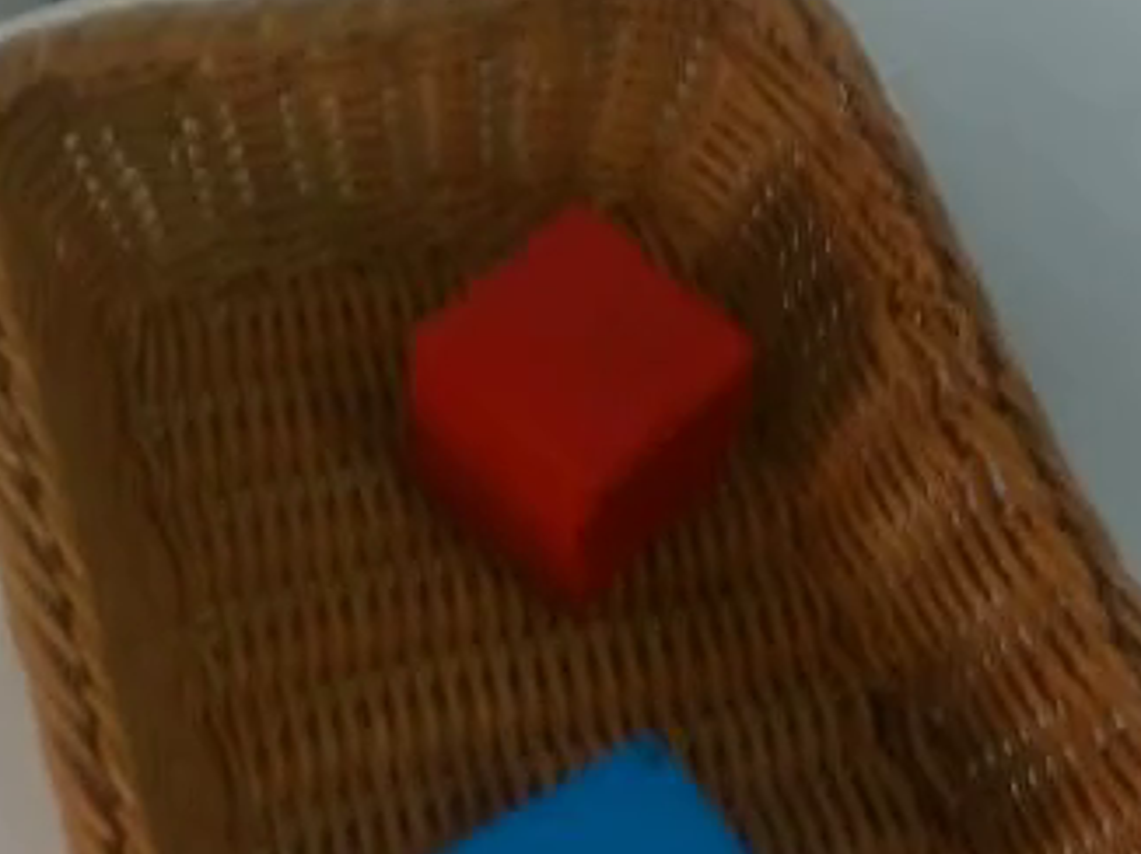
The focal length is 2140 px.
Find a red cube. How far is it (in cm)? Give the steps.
Pixel: (575, 386)
Opposite edges: (455, 515), (683, 287)
Size in the image = √((683 - 455)² + (515 - 287)²) = 322 px
Real size ≈ 6.5 cm
Distance from the camera = focal length · real size / size in the image = 2140 · 6.5 / 322 = 43.2 cm
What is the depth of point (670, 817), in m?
0.366
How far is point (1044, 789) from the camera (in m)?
0.403
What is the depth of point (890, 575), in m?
0.434
